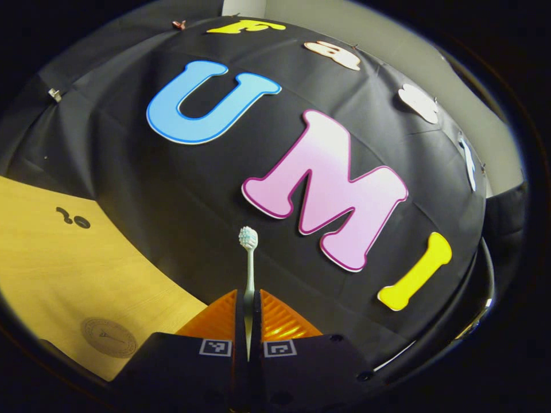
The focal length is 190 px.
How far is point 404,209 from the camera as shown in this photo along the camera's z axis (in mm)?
426

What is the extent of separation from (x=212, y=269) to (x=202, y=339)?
37.2 cm

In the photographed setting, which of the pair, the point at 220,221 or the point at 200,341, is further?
the point at 220,221

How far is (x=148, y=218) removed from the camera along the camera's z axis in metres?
0.391

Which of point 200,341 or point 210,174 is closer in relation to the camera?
point 200,341

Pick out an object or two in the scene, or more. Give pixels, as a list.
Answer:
- round coaster (109,338)
- wooden table (50,264)
- toothbrush (248,269)

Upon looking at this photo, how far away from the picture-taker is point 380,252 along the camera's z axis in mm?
413

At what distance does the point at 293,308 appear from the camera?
0.398 metres

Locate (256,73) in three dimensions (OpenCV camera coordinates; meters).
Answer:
(-0.034, -0.421, 0.384)

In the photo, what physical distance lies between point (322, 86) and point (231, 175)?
404 mm

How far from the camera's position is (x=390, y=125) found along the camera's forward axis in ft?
1.435

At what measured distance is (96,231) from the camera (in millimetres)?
316

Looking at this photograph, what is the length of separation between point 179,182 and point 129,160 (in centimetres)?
19.6

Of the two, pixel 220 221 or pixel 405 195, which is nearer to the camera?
pixel 220 221

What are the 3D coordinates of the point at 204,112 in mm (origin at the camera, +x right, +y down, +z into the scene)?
(-162, -261, 367)

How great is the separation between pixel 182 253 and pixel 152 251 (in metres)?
0.104

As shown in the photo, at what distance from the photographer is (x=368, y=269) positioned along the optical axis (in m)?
0.408

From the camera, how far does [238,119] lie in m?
0.376
